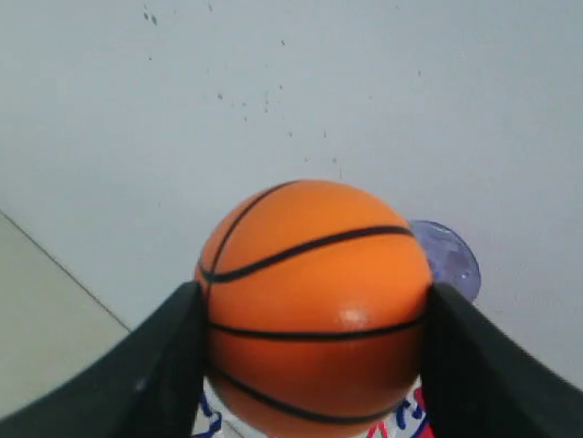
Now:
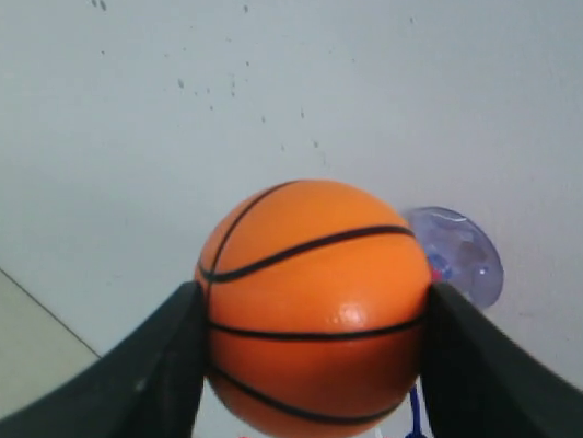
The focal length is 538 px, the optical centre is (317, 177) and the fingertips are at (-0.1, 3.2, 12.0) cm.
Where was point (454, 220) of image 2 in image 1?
[442, 232]
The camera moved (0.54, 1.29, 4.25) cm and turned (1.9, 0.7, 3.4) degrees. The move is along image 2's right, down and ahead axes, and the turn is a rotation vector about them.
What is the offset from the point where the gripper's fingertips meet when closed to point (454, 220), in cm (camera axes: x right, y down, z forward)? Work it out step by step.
Same point in image 1: (442, 232)
Lens distortion: small
Without the rotation = (442, 232) rotated by (-1.9, -0.7, -3.4) degrees = (439, 243)
Parallax in y = 243 - 220 = 23 px
Pixels from centre = 243 - 177 = 66 px
Depth = (focal length * move down - pixels from centre * move ahead) / parallax = (538 * 1.29 - 66 * 4.25) / 23 = (694.02 - 280.5) / 23 = 413.52 / 23 = 18.0 cm
Right of the camera = (x - centre x) * depth / focal length = (454 - 317) * 18.0 / 538 = 4.6 cm
Down from the camera = (y - centre y) * depth / focal length = (220 - 177) * 18.0 / 538 = 1.4 cm
Offset = (right, down, depth) - fingertips = (4.6, 1.4, 18.0) - (-0.1, 3.2, 12.0) = (4.7, -1.8, 6.0) cm
Between the fingers? no
